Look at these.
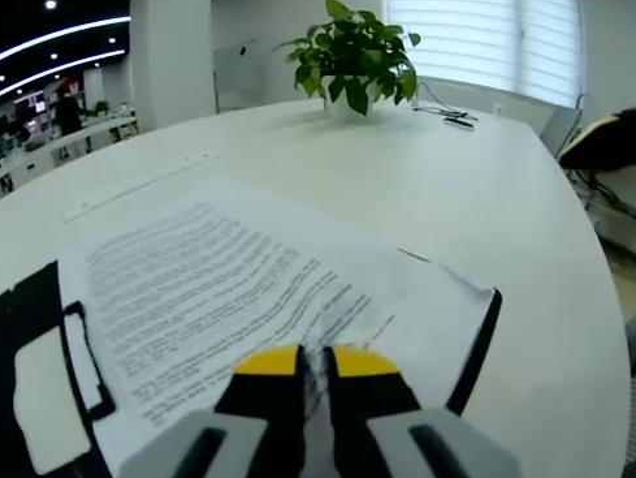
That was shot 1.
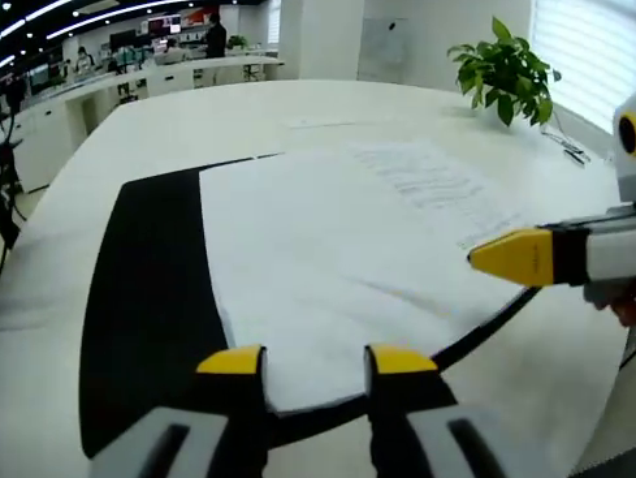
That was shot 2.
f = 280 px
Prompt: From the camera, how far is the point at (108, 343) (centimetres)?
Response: approx. 13.4 cm

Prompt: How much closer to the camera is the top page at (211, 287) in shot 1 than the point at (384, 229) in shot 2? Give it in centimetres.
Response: 7.5 cm

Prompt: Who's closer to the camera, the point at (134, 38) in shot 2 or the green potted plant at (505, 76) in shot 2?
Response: the green potted plant at (505, 76) in shot 2

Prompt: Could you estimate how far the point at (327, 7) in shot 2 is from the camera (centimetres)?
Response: approx. 199.2 cm

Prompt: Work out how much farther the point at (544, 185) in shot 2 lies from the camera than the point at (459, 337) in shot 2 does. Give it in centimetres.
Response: approx. 22.5 cm

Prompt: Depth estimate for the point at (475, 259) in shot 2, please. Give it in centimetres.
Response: approx. 13.2 cm

